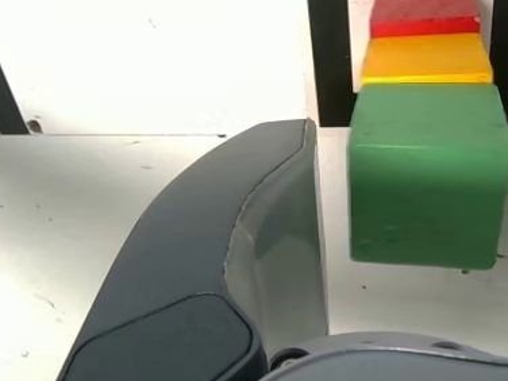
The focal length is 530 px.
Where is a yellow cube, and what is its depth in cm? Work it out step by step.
Position in the image: (446, 57)
Opposite edges: (365, 59), (486, 58)
Apparent span = sqrt((486 - 365)^2 + (59 - 58)^2) = 121 px
Real span ≈ 3.9 cm
Distance = focal length * real span / apparent span = 530 * 3.9 / 121 = 17.1 cm
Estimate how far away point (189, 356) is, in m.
0.067
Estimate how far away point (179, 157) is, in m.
0.290
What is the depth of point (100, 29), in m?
0.258
